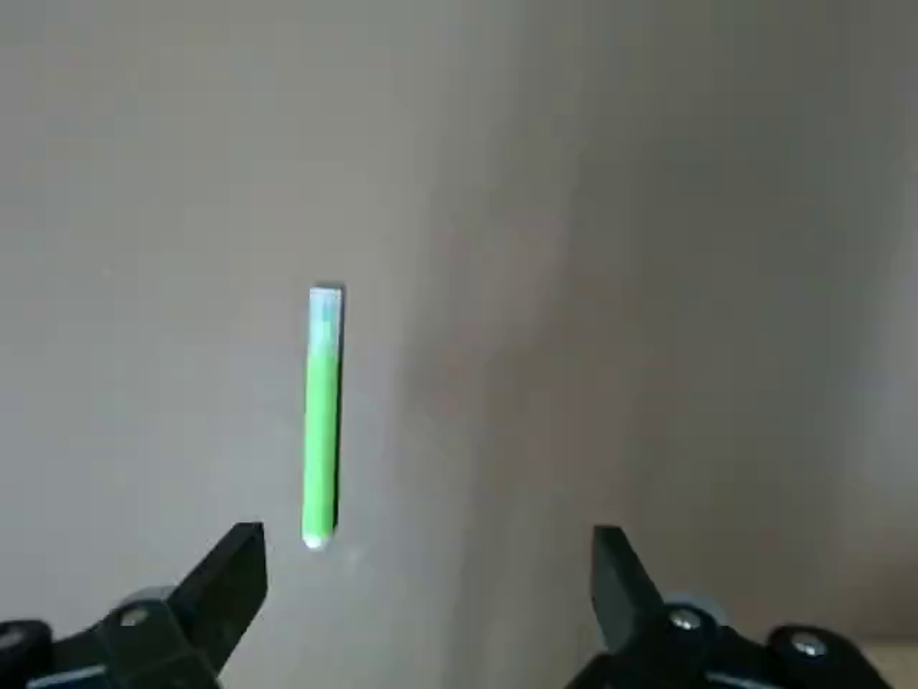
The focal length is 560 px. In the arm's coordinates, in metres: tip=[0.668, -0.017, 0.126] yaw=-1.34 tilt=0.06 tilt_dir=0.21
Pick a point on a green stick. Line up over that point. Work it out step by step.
Green stick: pixel (323, 416)
Spot straight below the gripper: (449, 435)
Gap right in the image ≈ -0.064 m
Gap up in the image ≈ 0.009 m
Image right, in the arm's axes = (cos(yaw), sin(yaw)) = (cos(-1.34), sin(-1.34)) = (0.229, -0.973)
Image up, in the arm's axes = (-sin(yaw), cos(yaw)) = (0.973, 0.229)
Move = gap right * image right + gap up * image up = -0.064 * (0.229, -0.973) + 0.009 * (0.973, 0.229) = (-0.006, 0.064) m
New position = tip + move = (0.668, -0.017) + (-0.006, 0.064) = (0.662, 0.047) m
Length of the move = sqrt((-0.006)^2 + 0.064^2) = 0.064 m
Lined up before moving (within 0.02 m)? 0.064 >= 0.02, so no
